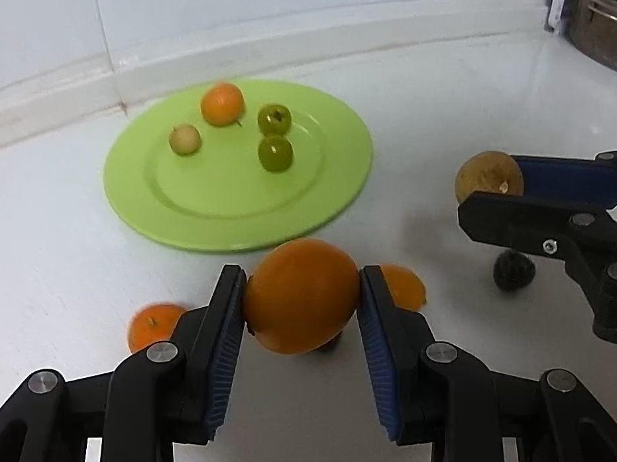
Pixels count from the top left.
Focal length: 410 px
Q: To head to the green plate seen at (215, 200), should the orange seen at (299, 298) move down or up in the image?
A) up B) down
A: A)
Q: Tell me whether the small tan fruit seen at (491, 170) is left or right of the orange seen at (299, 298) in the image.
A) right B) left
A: A)
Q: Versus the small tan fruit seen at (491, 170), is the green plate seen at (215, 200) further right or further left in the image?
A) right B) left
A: B)
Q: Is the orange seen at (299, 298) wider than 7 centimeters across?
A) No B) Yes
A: A)
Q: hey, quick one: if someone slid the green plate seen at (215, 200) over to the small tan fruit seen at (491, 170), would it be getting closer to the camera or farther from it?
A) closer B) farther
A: A)
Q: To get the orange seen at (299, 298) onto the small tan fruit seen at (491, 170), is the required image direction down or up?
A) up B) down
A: A)
